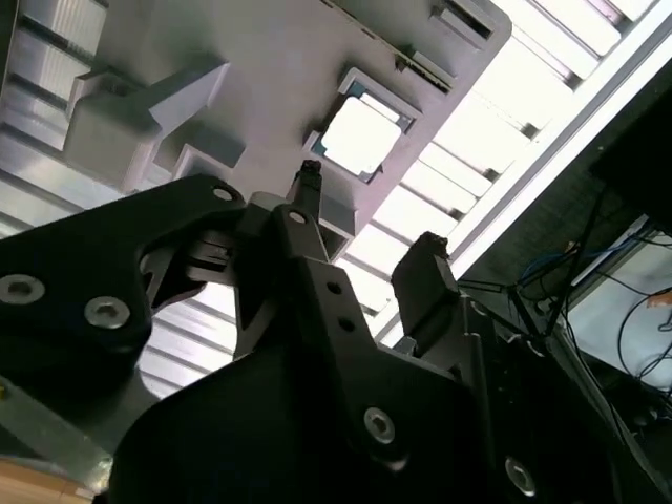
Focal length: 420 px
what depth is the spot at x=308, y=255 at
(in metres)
Around 0.097 m
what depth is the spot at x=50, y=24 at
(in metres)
Around 0.264 m
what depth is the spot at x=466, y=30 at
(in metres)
Around 0.235 m
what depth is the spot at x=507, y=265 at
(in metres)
Around 1.367 m
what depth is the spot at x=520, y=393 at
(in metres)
Around 0.087 m
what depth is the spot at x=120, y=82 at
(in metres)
Around 0.268 m
